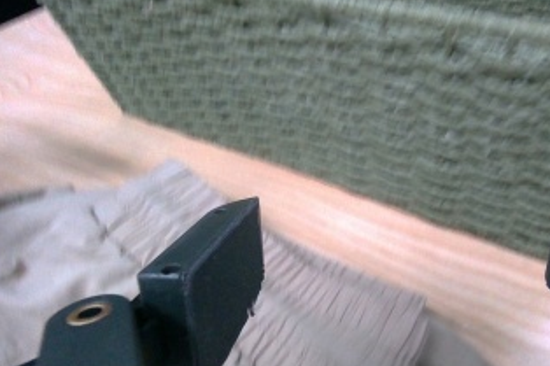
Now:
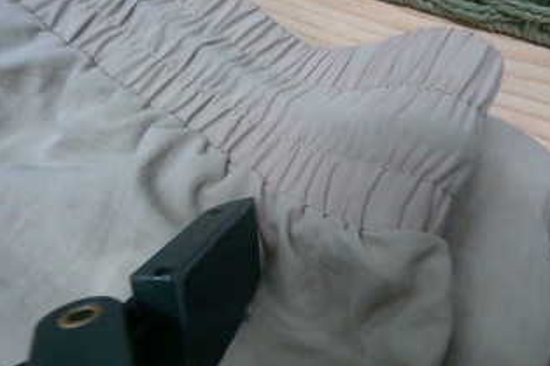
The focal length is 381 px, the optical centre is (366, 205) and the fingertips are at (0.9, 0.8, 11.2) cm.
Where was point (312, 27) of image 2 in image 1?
[321, 225]
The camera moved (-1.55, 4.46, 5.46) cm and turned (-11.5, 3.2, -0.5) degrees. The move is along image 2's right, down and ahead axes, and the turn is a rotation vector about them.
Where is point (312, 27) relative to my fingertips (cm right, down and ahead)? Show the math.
Match in image 1: (321, 225)
Lens distortion: small
Corrected for the turn = (321, 225) rotated by (11.5, -3.2, 0.5) degrees = (299, 147)
Disparity in y = 147 − 27 = 120 px
Pixels from centre = 147 − 205 = -58 px
Depth = (focal length × move down − pixels from centre × move ahead) ÷ disparity = (381 × 4.46 − (-58) × 5.46) ÷ 120 = (1699.26 − (-316.68)) ÷ 120 = 2015.94 ÷ 120 = 16.8 cm
Right of the camera = (x − centre x) × depth ÷ focal length = (312 − 366) × 16.8 ÷ 381 = -2.4 cm
Down from the camera = (y − centre y) × depth ÷ focal length = (27 − 205) × 16.8 ÷ 381 = -7.8 cm
Offset = (right, down, depth) − fingertips = (-2.4, -7.8, 16.8) − (0.9, 0.8, 11.2) = (-3.3, -8.6, 5.6) cm
Between the fingers? no
